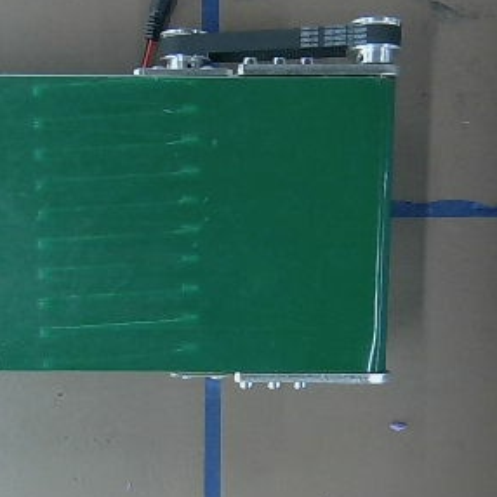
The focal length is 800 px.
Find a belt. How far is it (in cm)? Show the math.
Position in the image: (16, 218)
Edge pixels: (14, 77), (14, 369)
Apparent size = 369 − 77 = 292 px
True size ≈ 14.6 cm
Distance from the camera = focal length × true size / apparent size = 800 × 14.6 / 292 = 40.0 cm
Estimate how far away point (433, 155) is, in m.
0.472
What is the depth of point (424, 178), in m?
0.474
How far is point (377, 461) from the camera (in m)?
0.496
